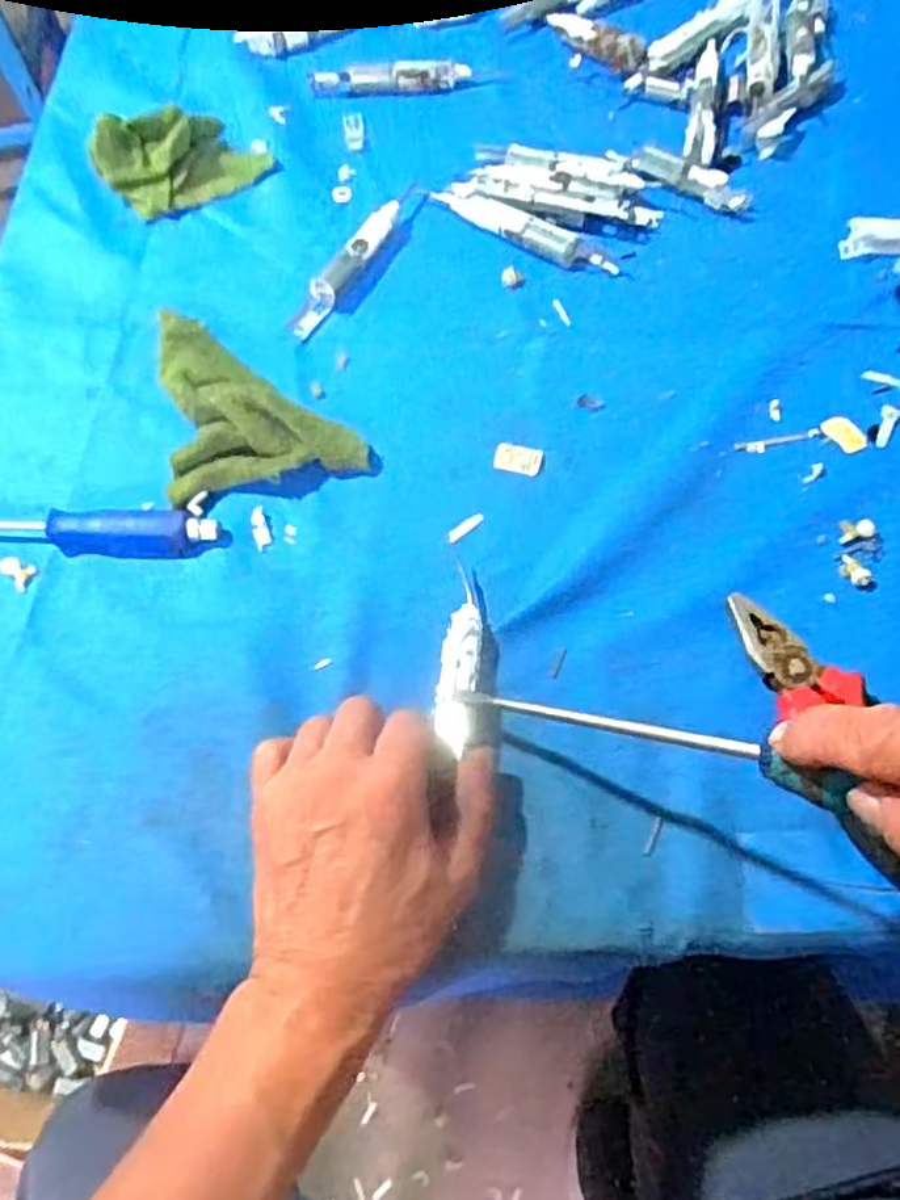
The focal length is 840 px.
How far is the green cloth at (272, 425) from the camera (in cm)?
48.6
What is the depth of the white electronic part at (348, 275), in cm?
54.1
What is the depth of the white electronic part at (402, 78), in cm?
64.1
